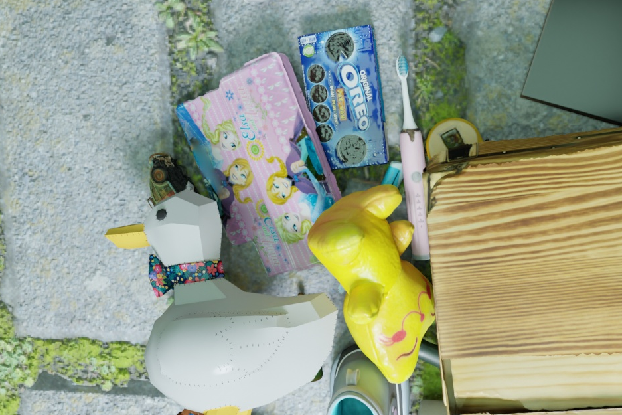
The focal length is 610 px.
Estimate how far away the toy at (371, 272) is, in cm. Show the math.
Edges: (334, 203), (414, 370)
Actual span across the line of sight ≈ 18.8 cm
Apparent span = √((414 - 334)² + (370 - 203)²) = 185 px
Depth = focal length · actual span / apparent span = 610 · 18.8 / 185 = 62.0 cm
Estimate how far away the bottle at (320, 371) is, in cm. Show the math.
Edges: (302, 286), (318, 380)
Actual span across the line of sight ≈ 11.2 cm
Apparent span = √((318 - 302)² + (380 - 286)²) = 95 px
Depth = focal length · actual span / apparent span = 610 · 11.2 / 95 = 71.9 cm
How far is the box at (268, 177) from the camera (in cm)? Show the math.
Edges: (227, 75), (308, 268)
Actual span across the line of sight ≈ 23.3 cm
Apparent span = √((308 - 227)² + (268 - 75)²) = 209 px
Depth = focal length · actual span / apparent span = 610 · 23.3 / 209 = 68.0 cm
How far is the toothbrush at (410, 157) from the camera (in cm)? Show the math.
Edges: (403, 55), (421, 260)
Actual span across the line of sight ≈ 22.3 cm
Apparent span = √((421 - 403)² + (260 - 55)²) = 206 px
Depth = focal length · actual span / apparent span = 610 · 22.3 / 206 = 66.0 cm
